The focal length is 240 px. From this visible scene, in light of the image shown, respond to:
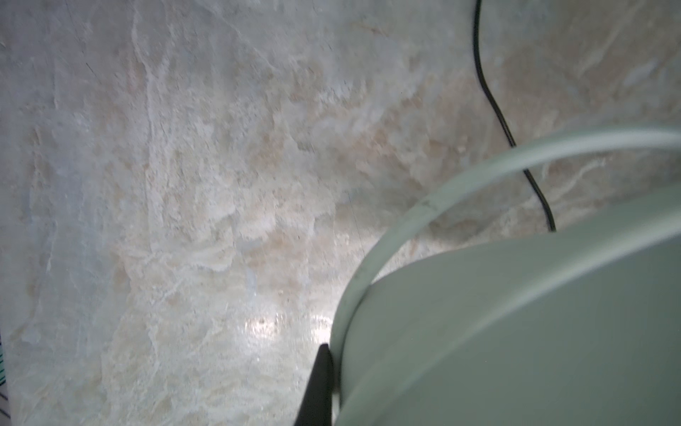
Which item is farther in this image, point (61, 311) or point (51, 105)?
point (61, 311)

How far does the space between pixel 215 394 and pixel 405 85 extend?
0.329 metres

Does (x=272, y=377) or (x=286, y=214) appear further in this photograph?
(x=272, y=377)

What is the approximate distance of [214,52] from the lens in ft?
0.617

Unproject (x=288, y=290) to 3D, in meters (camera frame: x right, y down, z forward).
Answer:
(-0.044, 0.063, 0.227)

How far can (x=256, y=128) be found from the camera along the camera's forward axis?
0.656 feet

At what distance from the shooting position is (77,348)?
222mm

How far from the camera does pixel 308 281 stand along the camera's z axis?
227 mm

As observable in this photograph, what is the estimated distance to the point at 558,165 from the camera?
224 millimetres

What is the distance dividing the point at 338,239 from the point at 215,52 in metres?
0.175

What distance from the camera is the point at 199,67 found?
0.620ft

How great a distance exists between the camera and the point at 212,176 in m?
0.204

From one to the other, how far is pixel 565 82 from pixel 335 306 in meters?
0.281

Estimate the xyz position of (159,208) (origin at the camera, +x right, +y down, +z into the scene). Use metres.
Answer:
(-0.152, -0.009, 0.206)

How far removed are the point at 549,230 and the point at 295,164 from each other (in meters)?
0.253

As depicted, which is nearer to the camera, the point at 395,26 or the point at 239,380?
the point at 395,26

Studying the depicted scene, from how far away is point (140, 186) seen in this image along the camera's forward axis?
20.1cm

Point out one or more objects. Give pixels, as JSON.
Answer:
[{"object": "pale cable", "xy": [387, 236]}]
